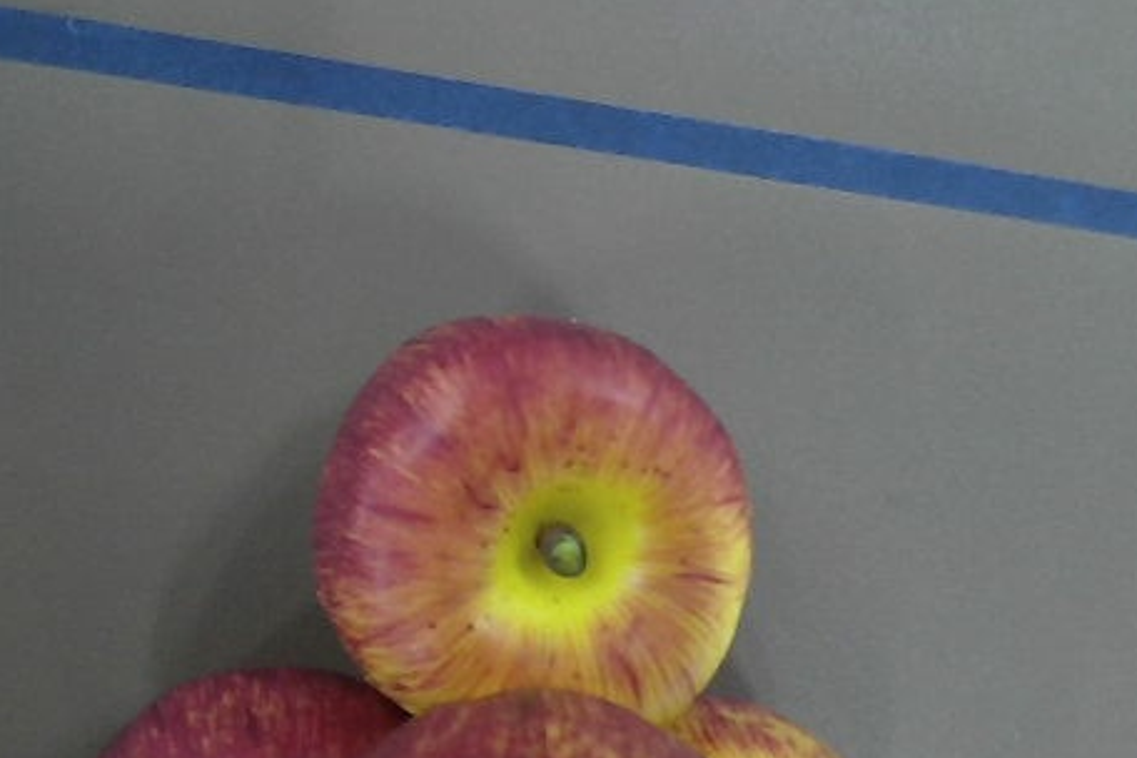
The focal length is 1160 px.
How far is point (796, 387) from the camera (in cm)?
23.0
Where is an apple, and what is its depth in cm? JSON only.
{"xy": [532, 517], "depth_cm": 16.5}
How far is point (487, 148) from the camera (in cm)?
22.4
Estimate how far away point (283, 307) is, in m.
0.219
